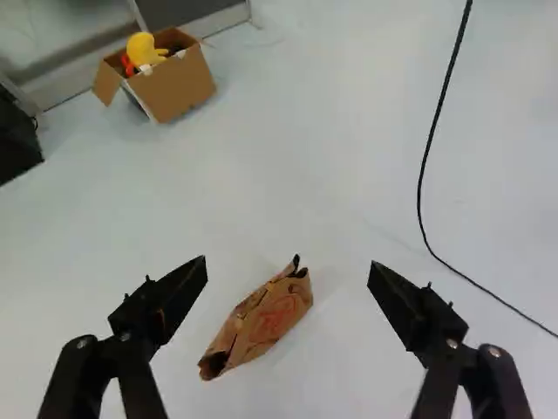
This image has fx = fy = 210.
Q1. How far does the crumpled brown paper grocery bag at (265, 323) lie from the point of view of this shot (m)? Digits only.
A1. 0.671

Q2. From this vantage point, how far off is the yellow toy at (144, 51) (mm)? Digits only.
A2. 1072

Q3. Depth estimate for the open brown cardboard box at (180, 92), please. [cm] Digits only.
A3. 131.5

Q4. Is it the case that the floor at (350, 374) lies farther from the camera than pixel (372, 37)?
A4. no

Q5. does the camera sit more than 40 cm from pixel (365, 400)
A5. yes

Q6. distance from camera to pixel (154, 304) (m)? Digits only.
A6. 0.123

